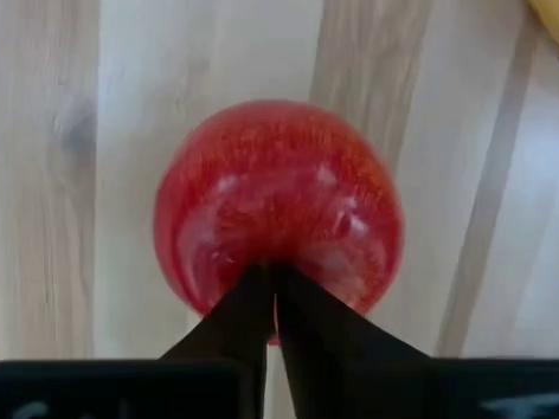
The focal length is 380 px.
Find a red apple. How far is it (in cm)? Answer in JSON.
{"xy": [276, 194], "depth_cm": 10.2}
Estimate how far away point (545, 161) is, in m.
0.19
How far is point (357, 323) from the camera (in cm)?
7.0
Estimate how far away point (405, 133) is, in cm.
17.3
